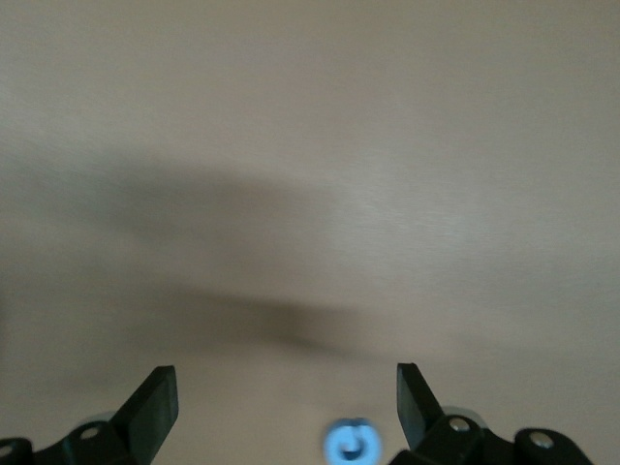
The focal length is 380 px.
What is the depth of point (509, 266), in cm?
22.6
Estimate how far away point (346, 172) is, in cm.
21.7
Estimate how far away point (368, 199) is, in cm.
21.9
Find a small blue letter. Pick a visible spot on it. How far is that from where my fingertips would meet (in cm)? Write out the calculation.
Where the fingertips would meet: pixel (287, 370), depth ≈ 16.4 cm
Small blue letter: pixel (351, 445), depth ≈ 22.2 cm
Forward = object depth − fingertip depth = 22.2 − 16.4 = 5.8 cm
Right of the fingertips ≈ 3.4 cm
Down from the fingertips ≈ 6.6 cm
Straight-line distance = √(forward² + right² + down²) = √(5.8² + 3.4² + 6.6²) = 9.4 cm
